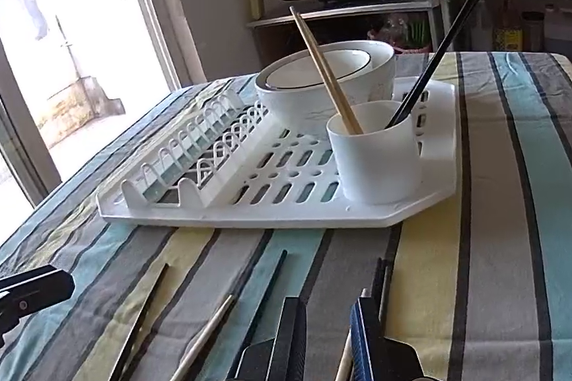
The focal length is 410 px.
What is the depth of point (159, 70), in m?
1.331
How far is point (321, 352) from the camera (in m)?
0.225
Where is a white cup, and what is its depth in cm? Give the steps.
Pixel: (377, 163)
Edge pixels: (336, 161), (417, 145)
Size in pixels = √((417 - 336)² + (161 - 145)²) = 83 px
True size ≈ 6.1 cm
Distance = focal length · true size / size in pixels = 410 · 6.1 / 83 = 30.1 cm
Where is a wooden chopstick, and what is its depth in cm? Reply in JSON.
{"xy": [336, 94], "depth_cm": 32.3}
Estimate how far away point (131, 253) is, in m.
0.345
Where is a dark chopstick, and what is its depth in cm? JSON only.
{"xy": [410, 100], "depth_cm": 28.5}
